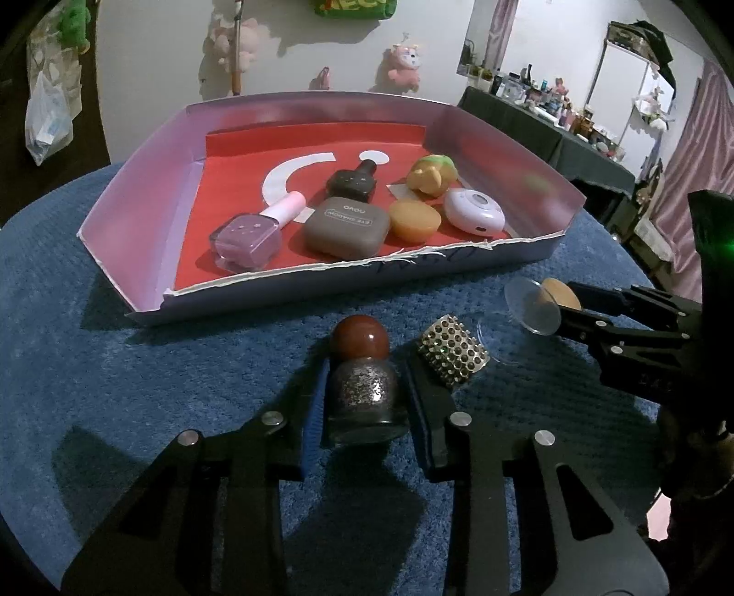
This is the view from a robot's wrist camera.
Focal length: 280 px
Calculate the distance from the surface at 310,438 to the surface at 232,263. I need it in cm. approximately 10.8 cm
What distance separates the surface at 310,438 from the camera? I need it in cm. approximately 7.4 cm
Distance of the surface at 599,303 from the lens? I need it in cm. approximately 16.1 cm
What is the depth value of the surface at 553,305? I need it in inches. approximately 5.1 in
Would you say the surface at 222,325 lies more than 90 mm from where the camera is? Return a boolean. true
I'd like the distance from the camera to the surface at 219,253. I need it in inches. approximately 5.6 in
